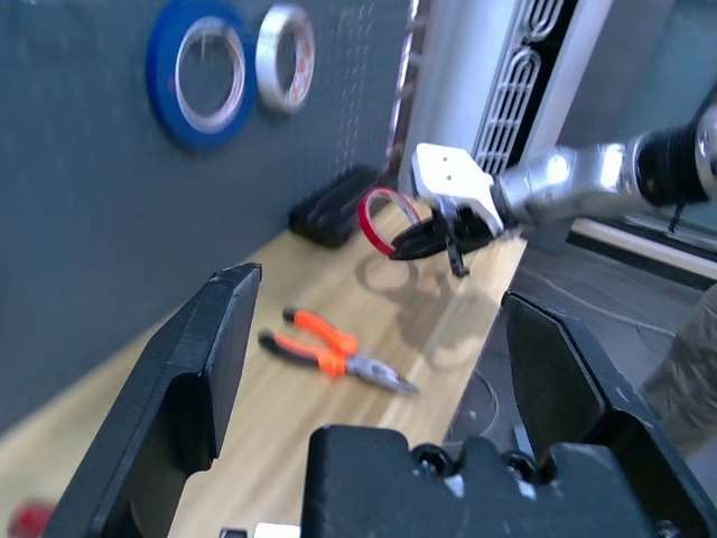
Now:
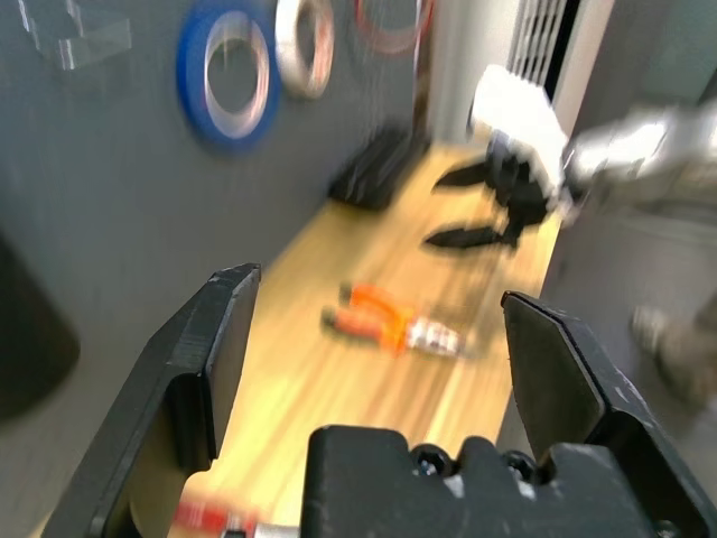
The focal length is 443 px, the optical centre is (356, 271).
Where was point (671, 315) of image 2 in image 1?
hidden
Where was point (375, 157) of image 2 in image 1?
[340, 194]
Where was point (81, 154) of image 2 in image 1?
[22, 102]
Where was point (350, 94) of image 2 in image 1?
[323, 127]
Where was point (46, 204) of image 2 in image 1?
out of view
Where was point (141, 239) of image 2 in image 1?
[74, 211]
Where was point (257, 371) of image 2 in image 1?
hidden
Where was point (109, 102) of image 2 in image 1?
[67, 59]
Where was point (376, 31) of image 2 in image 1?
[357, 77]
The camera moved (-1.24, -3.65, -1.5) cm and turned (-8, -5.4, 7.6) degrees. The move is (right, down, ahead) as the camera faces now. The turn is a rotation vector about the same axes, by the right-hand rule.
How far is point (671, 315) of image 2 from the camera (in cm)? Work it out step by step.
In image 1: hidden, so can't triangulate
Depth by eye: about 111.7 cm
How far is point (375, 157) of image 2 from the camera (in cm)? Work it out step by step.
In image 1: (340, 194)
Lens distortion: small
With the camera's turn undone = (340, 194) rotated by (8, 5.4, -7.6) degrees = (367, 129)
Shift in y = 129 - 157 = -28 px
Pixels from centre = 129 - 271 = -142 px
Depth = (focal length * move down - pixels from centre * move ahead) / shift = (443 * (-3.65) - (-142) * (-1.5)) / (-28) = (-1616.95 - 213) / (-28) = -1829.95 / (-28) = 65.4 cm
